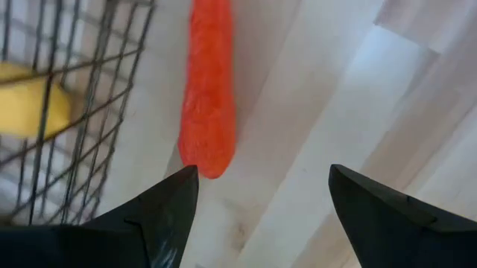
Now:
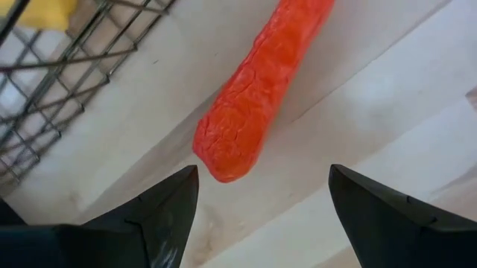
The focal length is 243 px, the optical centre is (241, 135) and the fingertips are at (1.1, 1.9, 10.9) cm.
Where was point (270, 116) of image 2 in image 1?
[222, 116]
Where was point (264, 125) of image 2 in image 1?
[221, 124]
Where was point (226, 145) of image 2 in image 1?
[203, 151]
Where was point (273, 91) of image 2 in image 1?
[217, 97]
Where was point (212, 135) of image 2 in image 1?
[190, 148]
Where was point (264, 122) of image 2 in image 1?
[220, 122]
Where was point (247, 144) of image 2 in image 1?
[216, 145]
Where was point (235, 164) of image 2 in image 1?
[215, 163]
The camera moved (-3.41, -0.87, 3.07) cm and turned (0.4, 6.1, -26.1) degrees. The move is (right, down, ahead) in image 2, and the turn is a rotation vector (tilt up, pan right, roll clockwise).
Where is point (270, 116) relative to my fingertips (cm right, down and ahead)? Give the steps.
Match in image 1: (222, 116)
Lens distortion: small
Corrected for the turn = (222, 116) rotated by (-0.4, -6.1, 26.1) degrees = (207, 105)
Parallax in x = 207 − 270 = -63 px
Pixels from centre = 207 − 241 = -34 px
Depth = (focal length × move right − pixels from centre × move ahead) ÷ parallax = (243 × (-3.41) − (-34) × 3.07) ÷ (-63) = (-828.63 − (-104.38)) ÷ (-63) = -724.25 ÷ (-63) = 11.5 cm
Right of the camera = (x − centre x) × depth ÷ focal length = (270 − 241) × 11.5 ÷ 243 = 1.4 cm
Down from the camera = (y − centre y) × depth ÷ focal length = (116 − 135) × 11.5 ÷ 243 = -0.9 cm
From the fingertips = (right, down, depth) − fingertips = (1.4, -0.9, 11.5) − (1.1, 1.9, 10.9) = (0.3, -2.8, 0.6) cm
Between the fingers? no
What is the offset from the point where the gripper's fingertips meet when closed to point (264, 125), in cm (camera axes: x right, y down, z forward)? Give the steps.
Match in image 1: (221, 124)
Lens distortion: small
Corrected for the turn = (221, 124) rotated by (-0.4, -6.1, 26.1) degrees = (202, 112)
Parallax in x = 202 − 264 = -62 px
Pixels from centre = 202 − 241 = -39 px
Depth = (focal length × move right − pixels from centre × move ahead) ÷ parallax = (243 × (-3.41) − (-39) × 3.07) ÷ (-62) = (-828.63 − (-119.73)) ÷ (-62) = -708.9 ÷ (-62) = 11.4 cm
Right of the camera = (x − centre x) × depth ÷ focal length = (264 − 241) × 11.4 ÷ 243 = 1.1 cm
Down from the camera = (y − centre y) × depth ÷ focal length = (125 − 135) × 11.4 ÷ 243 = -0.5 cm
From the fingertips = (right, down, depth) − fingertips = (1.1, -0.5, 11.4) − (1.1, 1.9, 10.9) = (0.0, -2.4, 0.5) cm
Between the fingers? no
